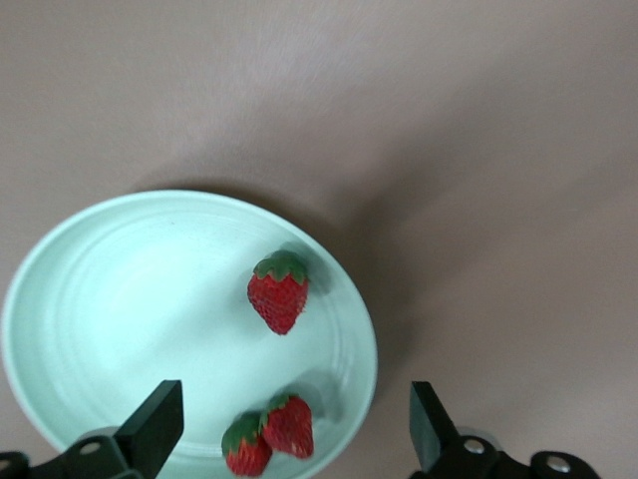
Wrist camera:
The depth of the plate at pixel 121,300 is 8.6 inches.
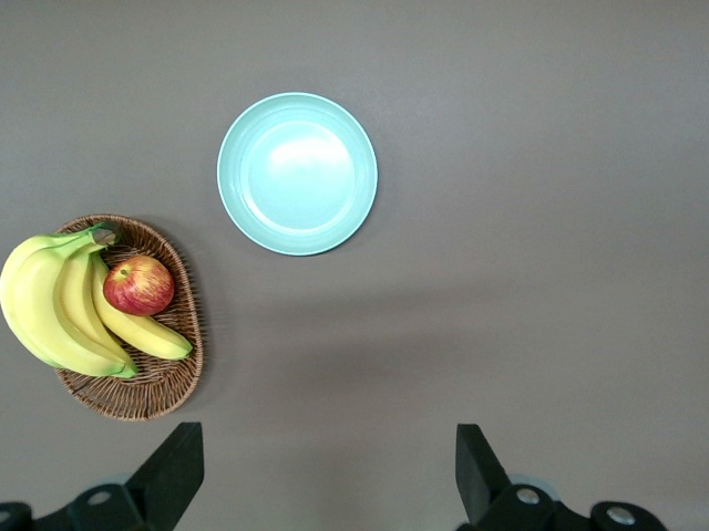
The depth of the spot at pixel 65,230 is 20.9 inches.
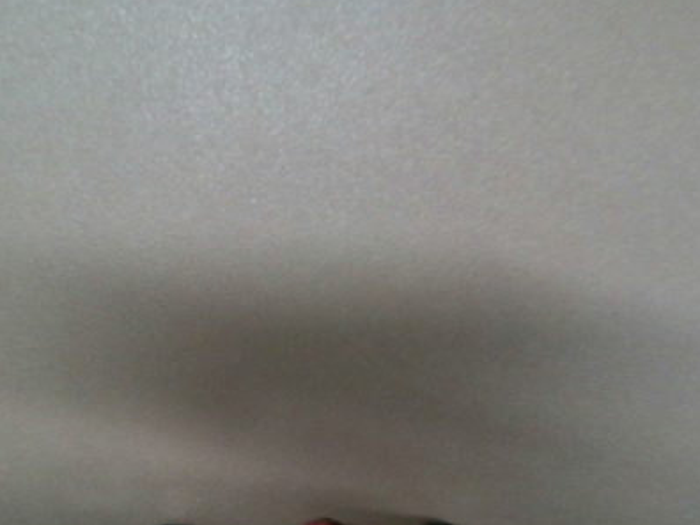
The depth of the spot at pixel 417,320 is 5.6 inches.
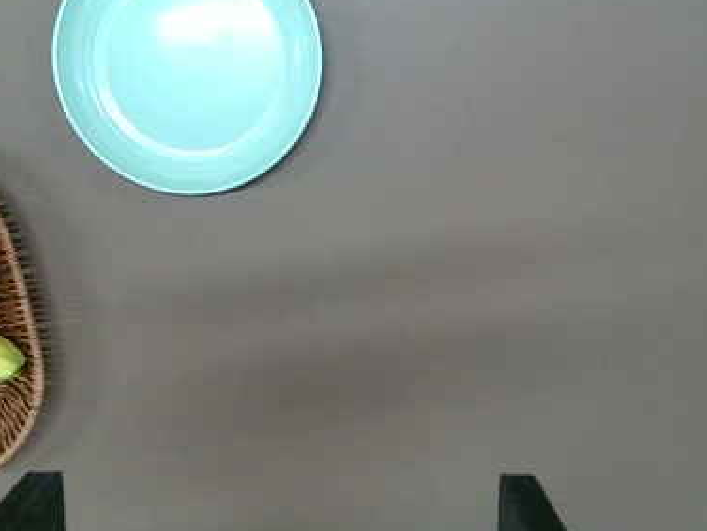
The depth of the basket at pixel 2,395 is 23.3 inches.
